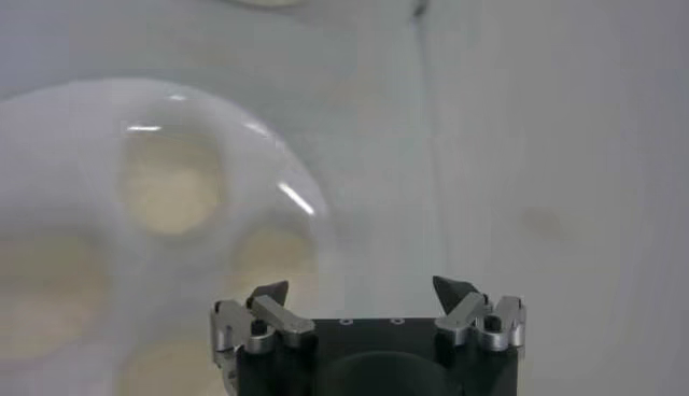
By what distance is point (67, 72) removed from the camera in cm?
27.5

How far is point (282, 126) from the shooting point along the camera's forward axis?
1.324ft

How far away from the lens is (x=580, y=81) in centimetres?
39.0

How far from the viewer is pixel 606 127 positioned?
370mm

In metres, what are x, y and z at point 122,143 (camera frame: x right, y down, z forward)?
(-0.179, -0.049, 0.280)

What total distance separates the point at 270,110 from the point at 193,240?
0.170m

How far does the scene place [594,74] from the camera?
14.95 inches

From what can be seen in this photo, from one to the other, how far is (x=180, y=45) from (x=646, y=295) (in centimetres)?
51.6

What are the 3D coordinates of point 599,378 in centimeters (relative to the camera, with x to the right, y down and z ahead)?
(26.8, 18.5, 37.3)

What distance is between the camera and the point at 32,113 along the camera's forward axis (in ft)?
0.793

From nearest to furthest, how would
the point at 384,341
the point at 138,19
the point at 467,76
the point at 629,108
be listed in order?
the point at 384,341
the point at 138,19
the point at 629,108
the point at 467,76

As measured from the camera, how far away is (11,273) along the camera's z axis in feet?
0.748

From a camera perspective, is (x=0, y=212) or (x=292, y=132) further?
(x=292, y=132)

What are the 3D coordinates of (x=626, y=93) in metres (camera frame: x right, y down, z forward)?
(0.285, -0.114, 0.359)

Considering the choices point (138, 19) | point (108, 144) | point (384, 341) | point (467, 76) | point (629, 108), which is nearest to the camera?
point (384, 341)

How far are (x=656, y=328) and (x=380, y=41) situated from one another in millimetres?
489

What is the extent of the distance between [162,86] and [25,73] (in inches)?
3.61

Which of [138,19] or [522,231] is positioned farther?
[522,231]

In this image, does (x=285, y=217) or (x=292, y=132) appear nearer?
(x=285, y=217)

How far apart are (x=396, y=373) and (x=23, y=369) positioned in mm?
247

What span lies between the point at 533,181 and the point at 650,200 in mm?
111

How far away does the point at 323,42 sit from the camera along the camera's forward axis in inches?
18.60

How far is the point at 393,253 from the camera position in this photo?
0.482 m
